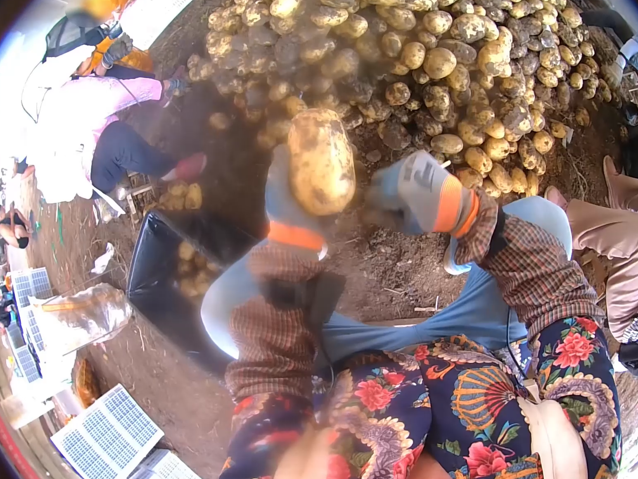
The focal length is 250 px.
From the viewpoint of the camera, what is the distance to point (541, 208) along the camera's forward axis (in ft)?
0.886

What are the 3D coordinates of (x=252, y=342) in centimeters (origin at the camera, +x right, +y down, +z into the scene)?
(-8.6, 13.1, 29.7)

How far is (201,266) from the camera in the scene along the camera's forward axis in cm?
81.5

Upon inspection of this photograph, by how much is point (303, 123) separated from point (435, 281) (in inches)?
25.89

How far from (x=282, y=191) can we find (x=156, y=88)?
87.8 cm

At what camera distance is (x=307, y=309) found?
0.325m

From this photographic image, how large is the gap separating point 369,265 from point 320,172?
0.533 m

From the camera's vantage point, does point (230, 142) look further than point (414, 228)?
Yes

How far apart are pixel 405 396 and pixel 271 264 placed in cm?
22.1

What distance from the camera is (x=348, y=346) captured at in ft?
1.411

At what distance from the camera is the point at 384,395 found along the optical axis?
0.250 metres

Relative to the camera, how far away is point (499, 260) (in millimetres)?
258

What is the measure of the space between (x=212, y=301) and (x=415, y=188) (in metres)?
0.342

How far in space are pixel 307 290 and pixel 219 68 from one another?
89.4 cm

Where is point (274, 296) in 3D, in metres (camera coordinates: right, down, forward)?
(-0.057, 0.071, 0.313)

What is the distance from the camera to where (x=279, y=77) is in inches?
26.05

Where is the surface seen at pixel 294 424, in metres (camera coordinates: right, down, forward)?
(-0.030, 0.204, 0.225)

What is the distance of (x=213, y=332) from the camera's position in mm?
383

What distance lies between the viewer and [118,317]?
3.206ft
